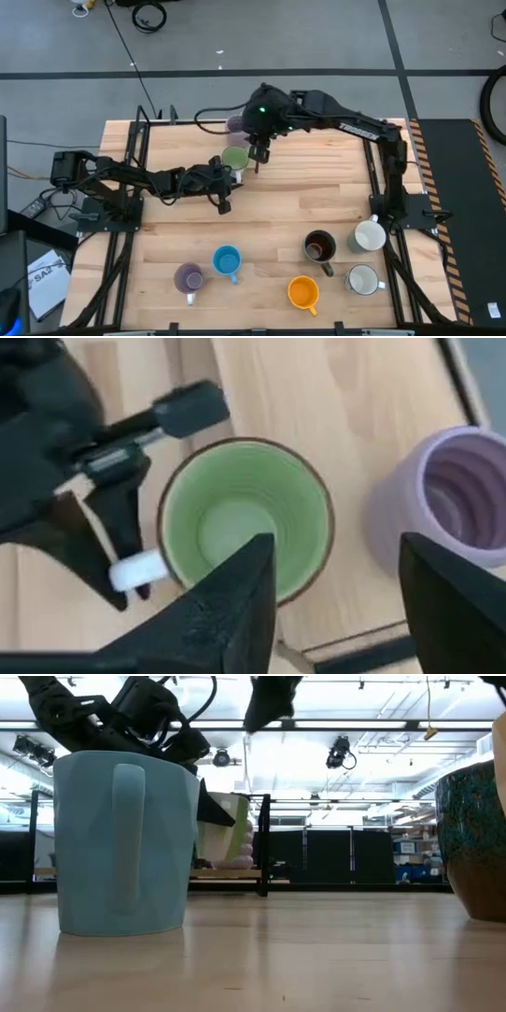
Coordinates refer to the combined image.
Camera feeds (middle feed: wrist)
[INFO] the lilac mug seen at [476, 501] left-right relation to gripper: right
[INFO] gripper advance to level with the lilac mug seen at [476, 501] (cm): 19.7
